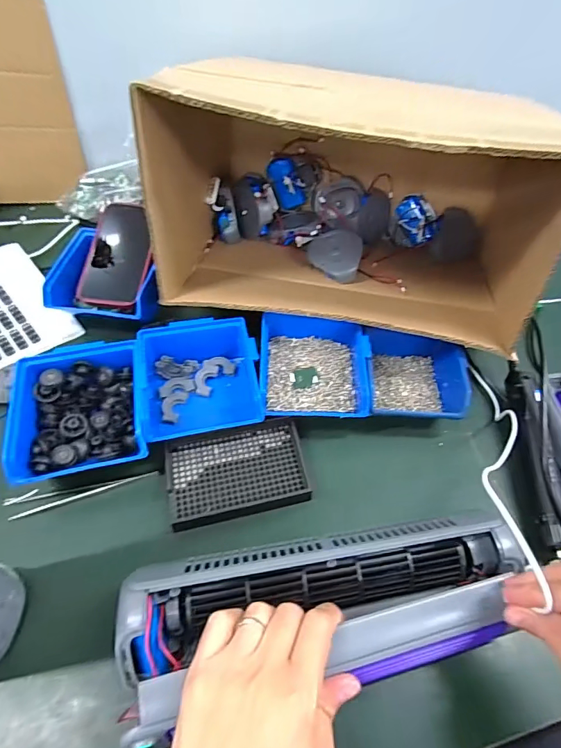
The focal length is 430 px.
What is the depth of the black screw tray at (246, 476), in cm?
43.6
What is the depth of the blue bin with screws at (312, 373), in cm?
49.5
